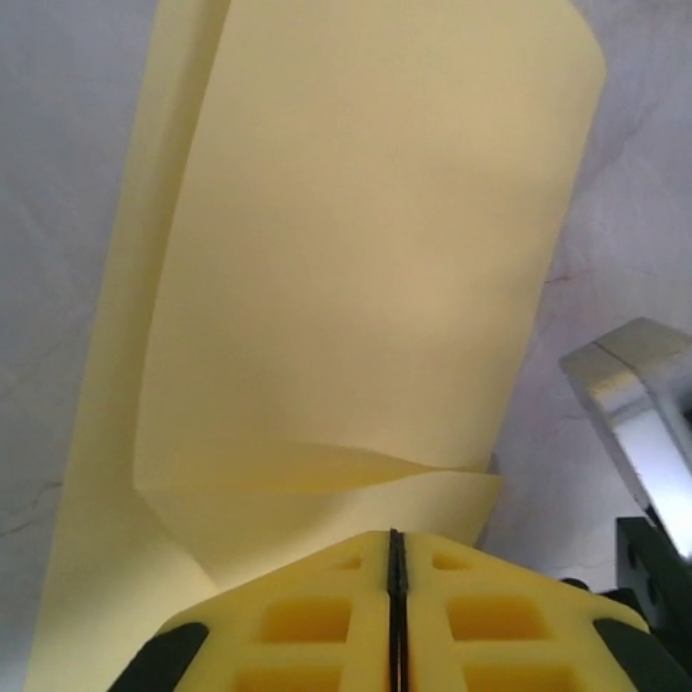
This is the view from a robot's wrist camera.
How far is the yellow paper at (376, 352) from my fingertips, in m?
Distance from the claw tips to the yellow paper at (376, 352) is estimated at 0.042 m.
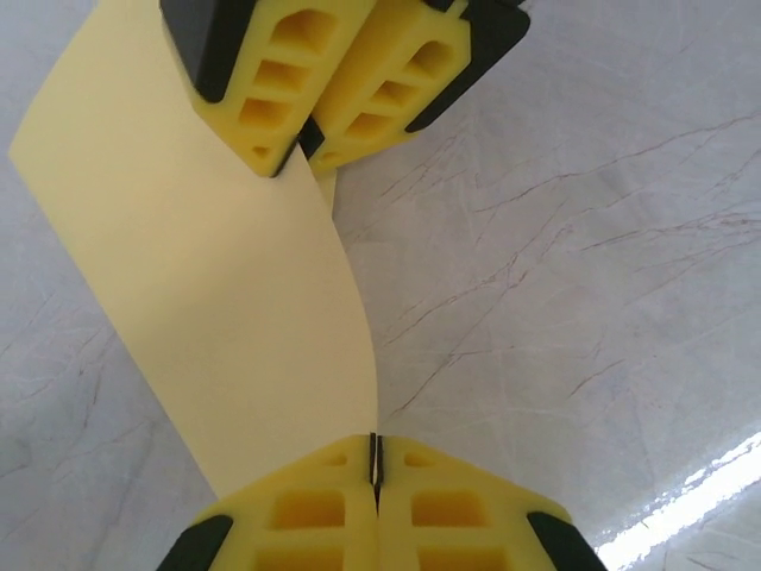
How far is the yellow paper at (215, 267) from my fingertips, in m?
Distance from the claw tips to the yellow paper at (215, 267) is estimated at 0.093 m.
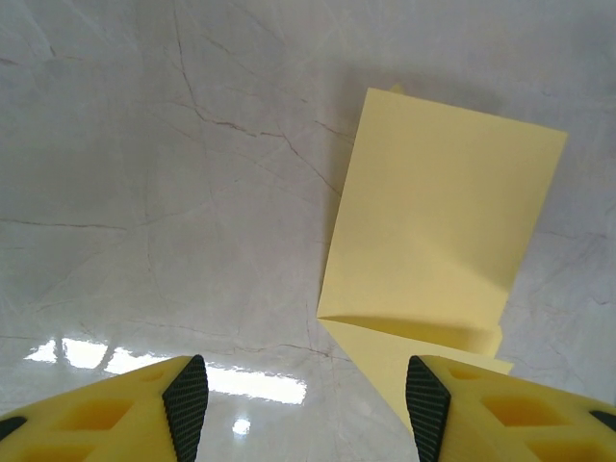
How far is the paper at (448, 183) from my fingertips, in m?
Distance from the claw tips to the paper at (448, 183) is estimated at 0.115 m.
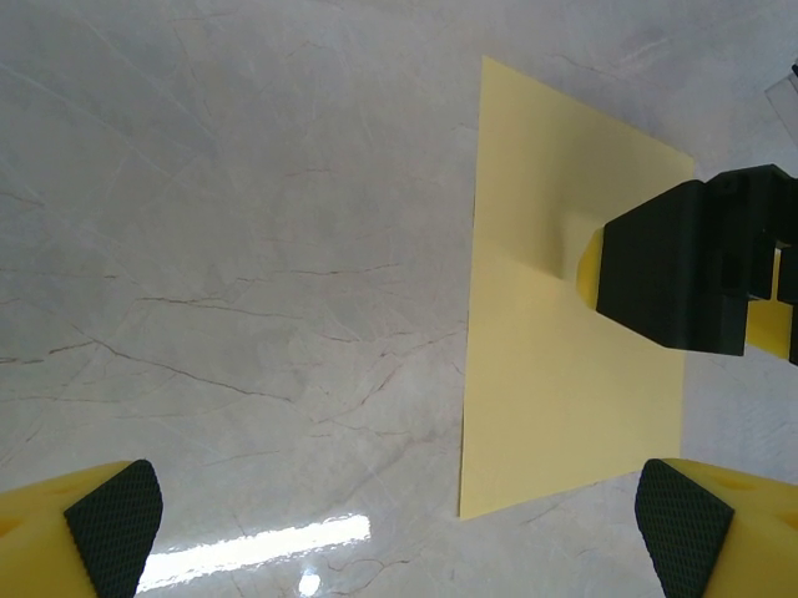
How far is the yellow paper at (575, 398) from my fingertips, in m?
Distance from the claw tips to the yellow paper at (575, 398) is estimated at 0.183 m.
